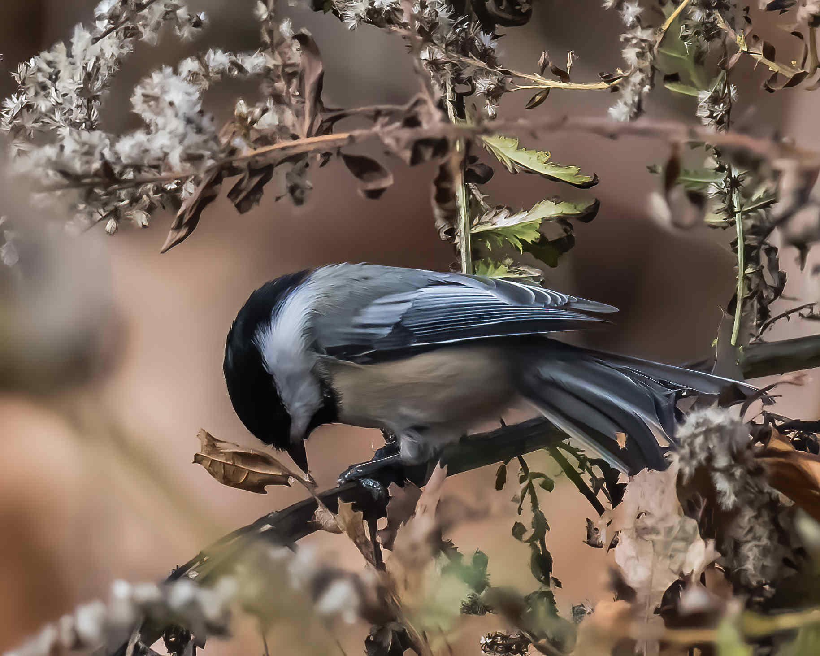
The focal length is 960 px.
1. Before I pick it up, is the bird wider than 0.07 m? (Y/N)
N
